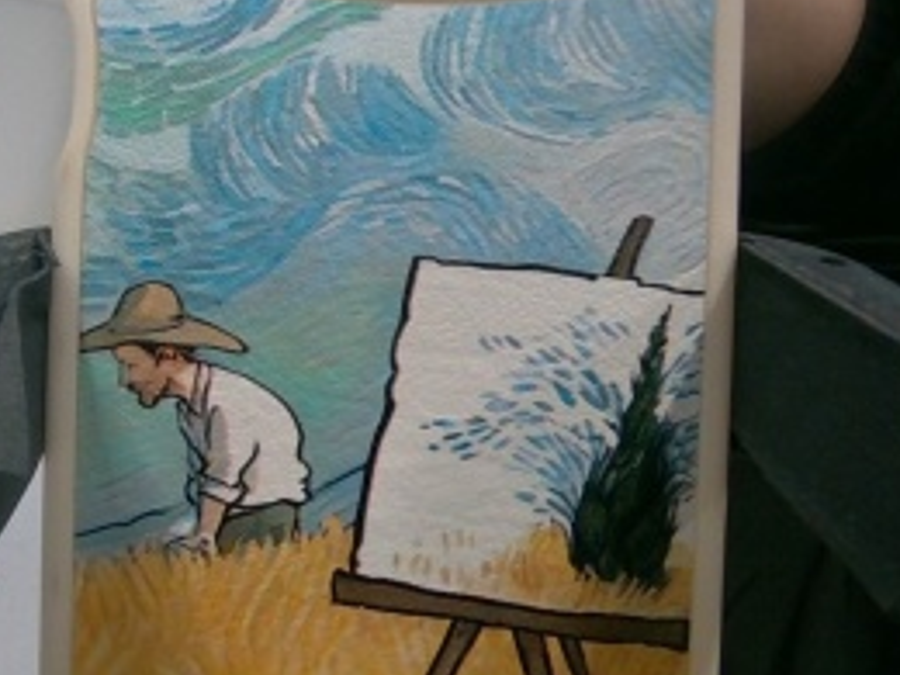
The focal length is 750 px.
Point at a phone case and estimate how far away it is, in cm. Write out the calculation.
Pixel: (396, 223)
Opposite edges: (54, 308), (728, 325)
Size in the image = sqrt((728 - 54)^2 + (325 - 308)^2) = 674 px
Actual size: about 7.6 cm
Distance from the camera = focal length * actual size / size in the image = 750 * 7.6 / 674 = 8.5 cm
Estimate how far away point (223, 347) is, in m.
0.082
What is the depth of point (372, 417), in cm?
8.1
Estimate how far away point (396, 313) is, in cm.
8.2
